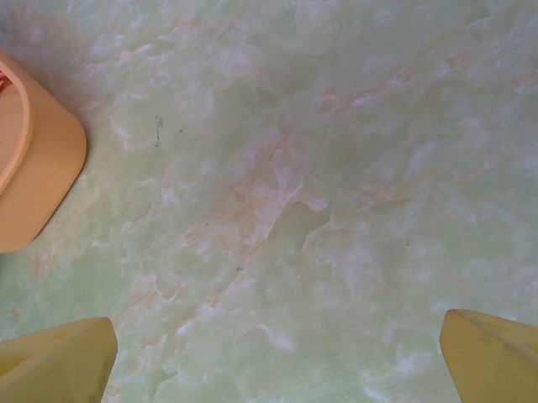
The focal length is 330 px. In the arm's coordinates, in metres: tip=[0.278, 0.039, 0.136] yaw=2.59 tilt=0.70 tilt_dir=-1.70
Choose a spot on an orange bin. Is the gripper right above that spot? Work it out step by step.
Orange bin: pixel (42, 138)
Going straight down, the gripper lands at: (342, 293)
Offset right in the image ≈ -0.204 m
Offset up in the image ≈ 0.116 m
Image right, in the arm's axes = (cos(yaw), sin(yaw)) = (cos(2.59), sin(2.59)) = (-0.852, 0.524)
Image up, in the arm's axes = (-sin(yaw), cos(yaw)) = (-0.524, -0.852)
Move = offset right × image right + offset up × image up = -0.204 × (-0.852, 0.524) + 0.116 × (-0.524, -0.852) = (0.113, -0.206) m
New position = tip + move = (0.278, 0.039) + (0.113, -0.206) = (0.391, -0.167) m
Distance to move = √(0.113² + (-0.206)²) = 0.235 m
Lined up (within 0.02 m)? 0.235 ≥ 0.02, so no
